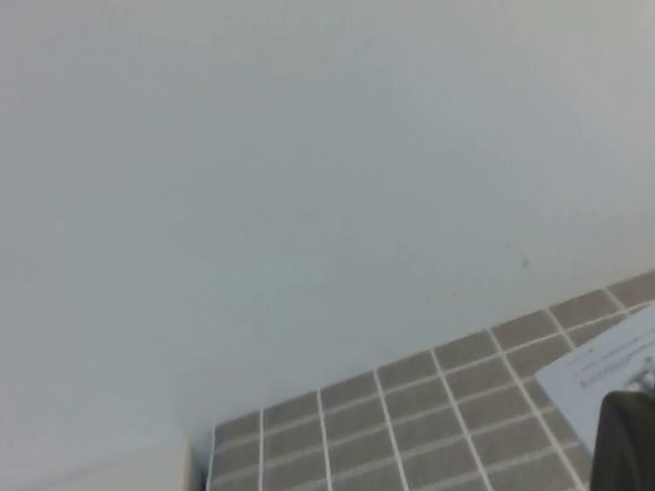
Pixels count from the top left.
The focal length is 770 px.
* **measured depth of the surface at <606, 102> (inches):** 22.0
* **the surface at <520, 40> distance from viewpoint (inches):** 20.8
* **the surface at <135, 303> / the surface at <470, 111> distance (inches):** 11.1
